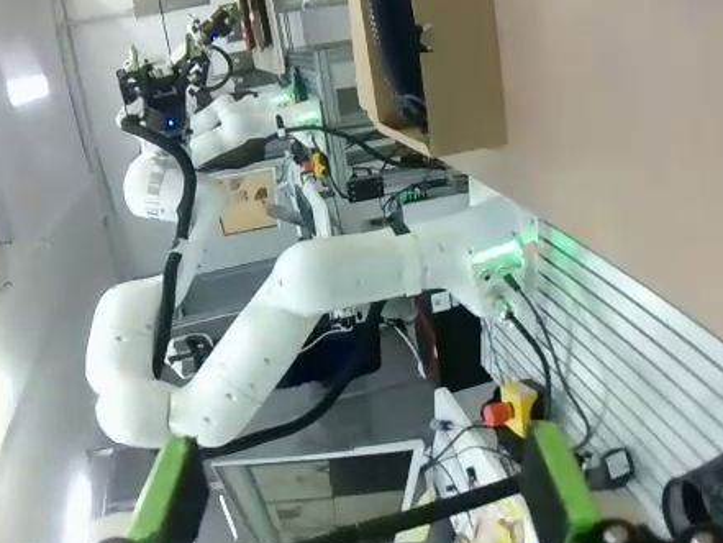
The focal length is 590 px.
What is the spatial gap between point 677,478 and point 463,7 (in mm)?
493

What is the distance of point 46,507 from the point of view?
2.89 m

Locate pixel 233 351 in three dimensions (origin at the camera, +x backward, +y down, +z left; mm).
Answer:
(-832, 116, 185)

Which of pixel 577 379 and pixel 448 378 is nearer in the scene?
pixel 577 379

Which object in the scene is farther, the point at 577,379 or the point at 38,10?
the point at 38,10

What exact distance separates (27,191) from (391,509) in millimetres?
3734

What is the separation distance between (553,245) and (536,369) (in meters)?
0.24

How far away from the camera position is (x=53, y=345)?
3623 mm

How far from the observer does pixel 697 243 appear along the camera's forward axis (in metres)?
0.35

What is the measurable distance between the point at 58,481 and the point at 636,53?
3.73 meters

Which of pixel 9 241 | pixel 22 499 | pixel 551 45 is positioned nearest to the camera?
pixel 551 45

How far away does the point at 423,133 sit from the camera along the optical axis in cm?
64.5

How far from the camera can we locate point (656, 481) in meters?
0.65

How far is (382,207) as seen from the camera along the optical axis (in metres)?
2.77

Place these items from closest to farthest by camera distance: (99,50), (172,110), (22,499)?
(172,110)
(22,499)
(99,50)

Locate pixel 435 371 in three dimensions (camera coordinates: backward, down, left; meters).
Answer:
(-2.488, 0.427, -0.318)

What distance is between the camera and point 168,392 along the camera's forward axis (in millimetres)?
831

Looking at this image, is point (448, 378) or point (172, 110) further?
point (448, 378)

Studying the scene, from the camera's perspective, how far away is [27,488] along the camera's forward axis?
273.8 cm

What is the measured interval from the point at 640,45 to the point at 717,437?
41.5 centimetres

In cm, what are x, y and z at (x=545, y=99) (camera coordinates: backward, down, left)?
(-50.2, -15.6, -16.7)

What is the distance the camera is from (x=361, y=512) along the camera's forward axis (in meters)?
1.12

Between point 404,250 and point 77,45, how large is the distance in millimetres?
5939
